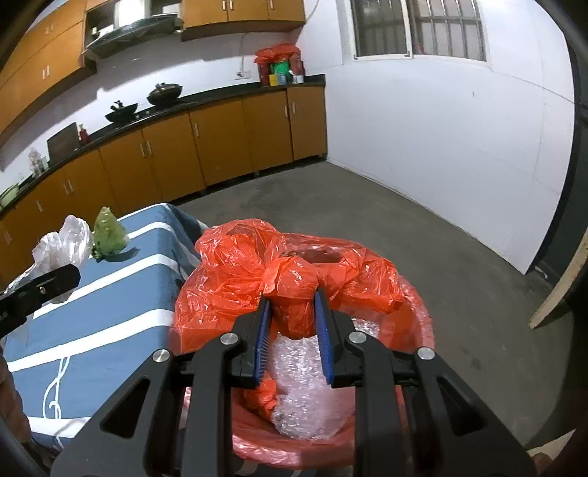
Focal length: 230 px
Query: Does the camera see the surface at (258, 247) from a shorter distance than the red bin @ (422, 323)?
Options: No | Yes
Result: Yes
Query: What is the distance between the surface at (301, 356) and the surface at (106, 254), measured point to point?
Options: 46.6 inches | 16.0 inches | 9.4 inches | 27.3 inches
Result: 16.0 inches
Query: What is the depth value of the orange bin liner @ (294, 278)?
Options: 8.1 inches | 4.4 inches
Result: 4.4 inches
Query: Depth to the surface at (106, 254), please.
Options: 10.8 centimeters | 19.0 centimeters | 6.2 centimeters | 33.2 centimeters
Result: 33.2 centimeters
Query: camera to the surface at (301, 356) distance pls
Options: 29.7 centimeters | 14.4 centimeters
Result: 29.7 centimeters
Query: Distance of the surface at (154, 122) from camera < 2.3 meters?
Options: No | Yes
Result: Yes
